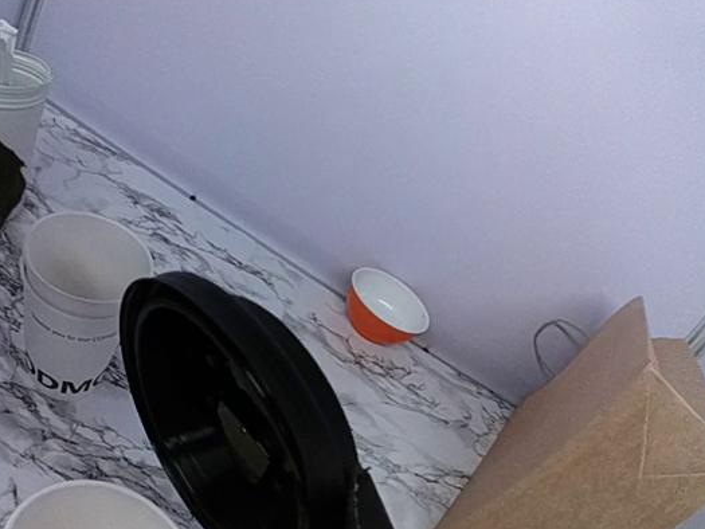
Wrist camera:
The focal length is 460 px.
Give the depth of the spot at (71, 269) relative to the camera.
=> 262 mm
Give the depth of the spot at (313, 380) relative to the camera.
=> 94 mm
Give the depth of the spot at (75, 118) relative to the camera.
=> 632 mm
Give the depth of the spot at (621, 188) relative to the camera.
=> 539 mm
